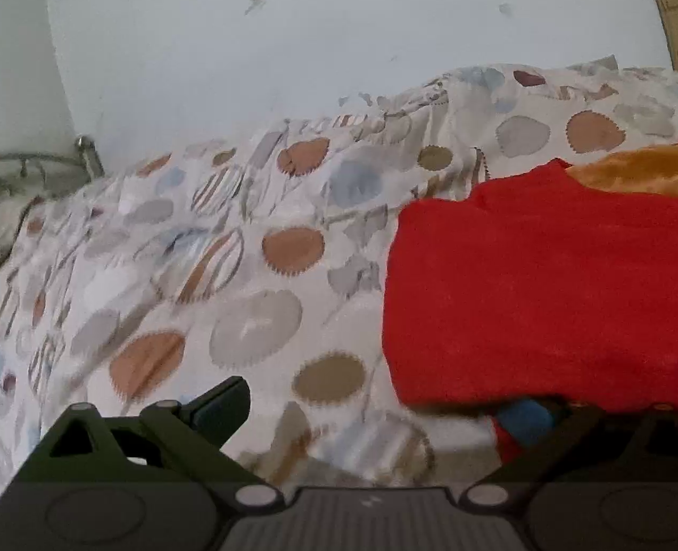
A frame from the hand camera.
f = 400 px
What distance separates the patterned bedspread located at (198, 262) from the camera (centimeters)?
approx. 32.1 cm
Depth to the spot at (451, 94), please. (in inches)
approx. 16.0 in
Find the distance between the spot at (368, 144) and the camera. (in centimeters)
approx. 37.8 cm
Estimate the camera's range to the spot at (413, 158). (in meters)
approx. 0.380 m
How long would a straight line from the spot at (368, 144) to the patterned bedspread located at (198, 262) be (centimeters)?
approx. 19.8 cm
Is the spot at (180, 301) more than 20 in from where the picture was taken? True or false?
false
